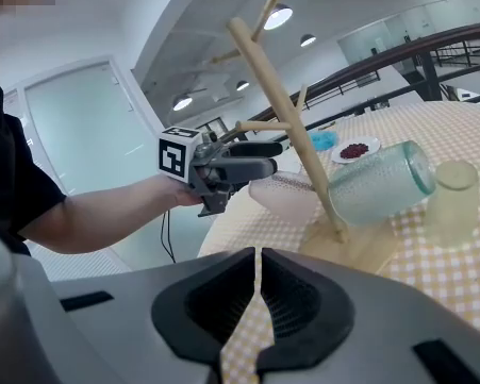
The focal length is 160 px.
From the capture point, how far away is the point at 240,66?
16.186 ft

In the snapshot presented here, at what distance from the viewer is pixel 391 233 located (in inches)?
7.13

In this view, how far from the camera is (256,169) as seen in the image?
0.210 metres

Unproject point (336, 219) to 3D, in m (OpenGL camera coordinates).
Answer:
(0.136, -0.043, -0.205)

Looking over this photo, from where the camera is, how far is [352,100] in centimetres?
468.3

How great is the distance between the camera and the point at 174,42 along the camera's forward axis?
2.568m

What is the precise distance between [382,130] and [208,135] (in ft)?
1.816

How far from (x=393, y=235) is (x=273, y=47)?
6745 mm

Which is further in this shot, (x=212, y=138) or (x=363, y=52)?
(x=363, y=52)

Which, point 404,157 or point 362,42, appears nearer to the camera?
point 404,157

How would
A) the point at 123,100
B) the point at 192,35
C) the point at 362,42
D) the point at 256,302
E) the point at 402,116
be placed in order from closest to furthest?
the point at 256,302 → the point at 402,116 → the point at 123,100 → the point at 192,35 → the point at 362,42

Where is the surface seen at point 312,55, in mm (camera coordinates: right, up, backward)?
(2583, 5060, -4282)

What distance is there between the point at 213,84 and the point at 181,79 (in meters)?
1.080

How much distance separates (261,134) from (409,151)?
797.6 cm

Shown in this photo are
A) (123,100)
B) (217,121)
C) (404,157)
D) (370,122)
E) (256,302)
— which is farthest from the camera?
(217,121)

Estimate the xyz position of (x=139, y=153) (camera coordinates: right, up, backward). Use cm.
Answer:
(-95.7, 33.8, -139.7)

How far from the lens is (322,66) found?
14.406 feet

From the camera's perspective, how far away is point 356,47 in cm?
343.5

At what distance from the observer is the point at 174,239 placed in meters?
1.541

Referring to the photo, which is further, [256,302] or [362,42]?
[362,42]

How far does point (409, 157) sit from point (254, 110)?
788.0 centimetres

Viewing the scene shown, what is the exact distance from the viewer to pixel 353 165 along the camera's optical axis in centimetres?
15.5

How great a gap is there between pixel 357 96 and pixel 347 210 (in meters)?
7.067
